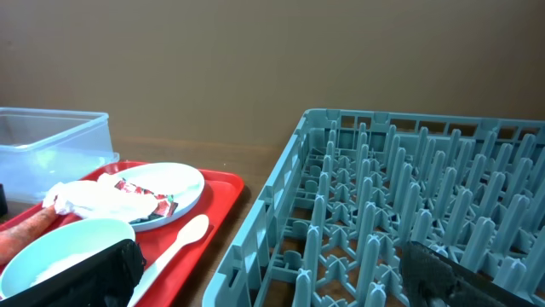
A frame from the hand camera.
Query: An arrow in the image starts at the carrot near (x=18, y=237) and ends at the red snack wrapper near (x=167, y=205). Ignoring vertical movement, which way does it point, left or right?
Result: right
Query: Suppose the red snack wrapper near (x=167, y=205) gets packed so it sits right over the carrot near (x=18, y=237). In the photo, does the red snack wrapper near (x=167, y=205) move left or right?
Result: left
